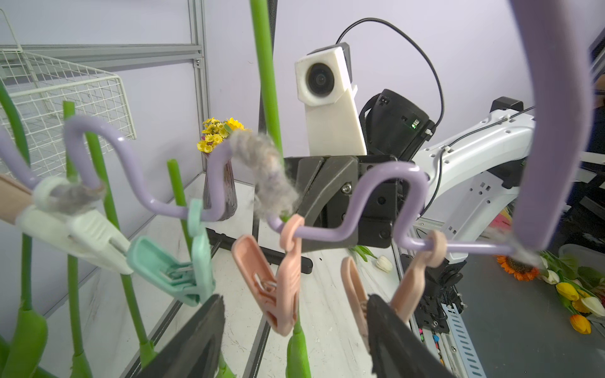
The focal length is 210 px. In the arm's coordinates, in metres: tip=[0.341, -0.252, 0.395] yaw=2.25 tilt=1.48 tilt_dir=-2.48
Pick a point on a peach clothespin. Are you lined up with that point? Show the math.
Peach clothespin: pixel (274, 292)
Spot straight below the gripper: (292, 329)
Gap right in the image ≈ -0.010 m
Gap up in the image ≈ 0.011 m
Image right, in the arm's axes = (cos(yaw), sin(yaw)) = (cos(2.25), sin(2.25)) = (-0.628, 0.778)
Image up, in the arm's axes = (-sin(yaw), cos(yaw)) = (-0.778, -0.628)
Move = gap right · image right + gap up · image up = -0.010 · (-0.628, 0.778) + 0.011 · (-0.778, -0.628) = (-0.002, -0.015) m
New position = tip + move = (0.341, -0.252) + (-0.002, -0.015) = (0.339, -0.267) m
Distance to move = √((-0.002)² + (-0.015)²) = 0.015 m
Lined up (within 0.02 m)? 0.015 < 0.02, so yes
